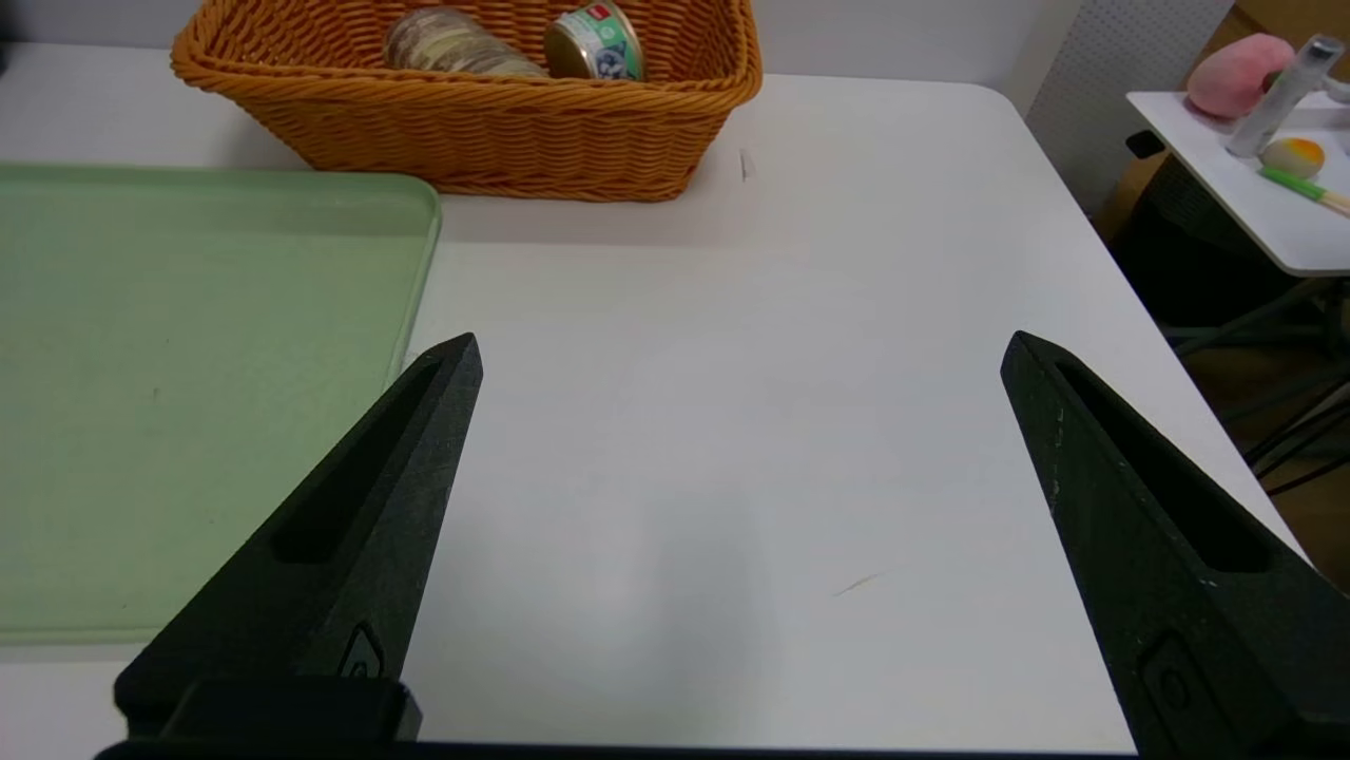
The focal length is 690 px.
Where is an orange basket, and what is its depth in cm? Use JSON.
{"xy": [499, 135], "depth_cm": 36.6}
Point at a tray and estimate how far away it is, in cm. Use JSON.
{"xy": [213, 288], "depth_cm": 34.9}
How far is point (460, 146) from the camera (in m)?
0.38
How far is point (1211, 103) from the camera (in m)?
1.03
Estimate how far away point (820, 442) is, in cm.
31.7
